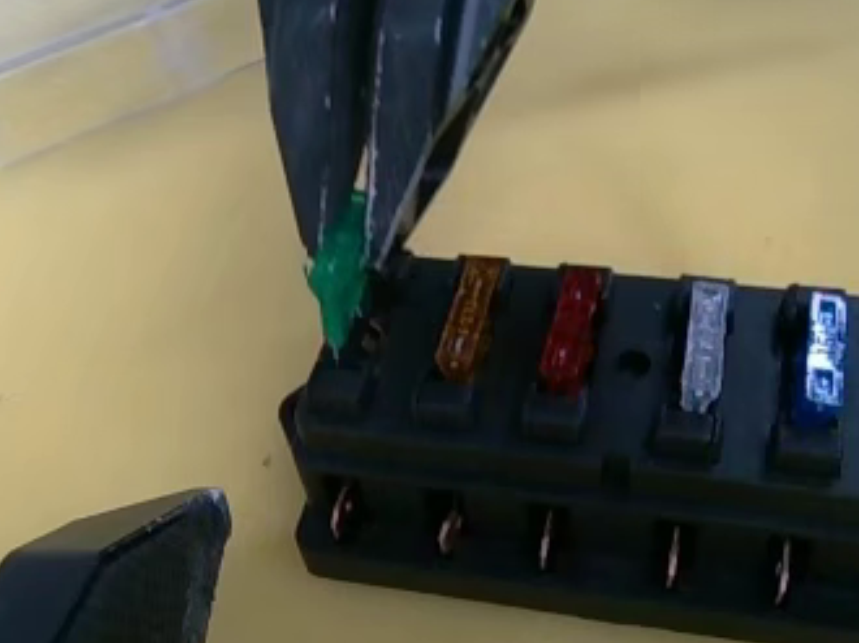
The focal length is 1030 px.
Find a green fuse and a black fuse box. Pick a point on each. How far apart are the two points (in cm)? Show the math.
Green fuse: pixel (337, 274), depth ≈ 13.8 cm
Black fuse box: pixel (605, 501), depth ≈ 13.7 cm
Gap in the image plane ≈ 4.7 cm
Depth gap = 13.8 - 13.7 = 0.1 cm
Distance = √(gap in the image plane² + depth gap²) = √(4.7² + 0.1²) = 4.7 cm
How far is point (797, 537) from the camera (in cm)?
13.6
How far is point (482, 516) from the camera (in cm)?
14.9
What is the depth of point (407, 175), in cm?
12.5
